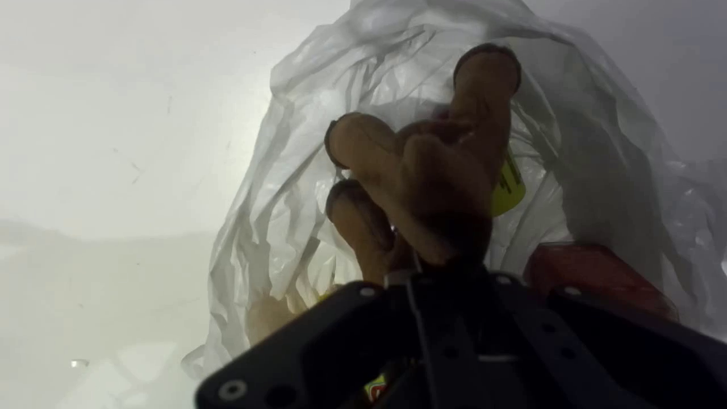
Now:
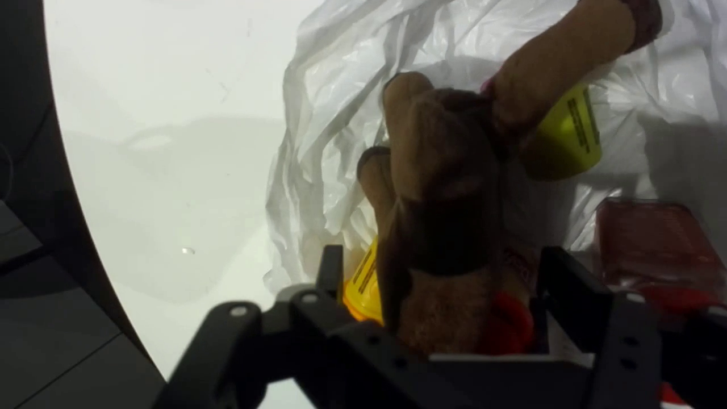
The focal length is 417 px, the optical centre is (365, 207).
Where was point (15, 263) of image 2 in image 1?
out of view
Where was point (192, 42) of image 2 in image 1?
[93, 118]
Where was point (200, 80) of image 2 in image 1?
[103, 159]
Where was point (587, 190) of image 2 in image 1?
[521, 239]
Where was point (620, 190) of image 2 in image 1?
[547, 236]
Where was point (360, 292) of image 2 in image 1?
hidden
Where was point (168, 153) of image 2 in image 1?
[54, 245]
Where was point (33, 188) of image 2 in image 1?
out of view
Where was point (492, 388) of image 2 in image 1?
on the gripper
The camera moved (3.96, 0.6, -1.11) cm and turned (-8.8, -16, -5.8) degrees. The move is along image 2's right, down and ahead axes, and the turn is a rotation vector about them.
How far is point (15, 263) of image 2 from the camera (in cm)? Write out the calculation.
Match in image 1: out of view, so can't triangulate
Estimated depth ≈ 171.0 cm
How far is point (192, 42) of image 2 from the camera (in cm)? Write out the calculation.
Match in image 1: (93, 118)
Lens distortion: small
With the camera's turn undone = (93, 118) rotated by (8.8, 16, 5.8) degrees = (240, 44)
Parallax in x = 240 - 192 = 48 px
Pixels from centre = 240 - 365 = -125 px
Depth = (focal length × move right - pixels from centre × move ahead) / parallax = (417 × 3.96 - (-125) × (-1.11)) / 48 = (1651.32 - 138.75) / 48 = 1512.57 / 48 = 31.5 cm
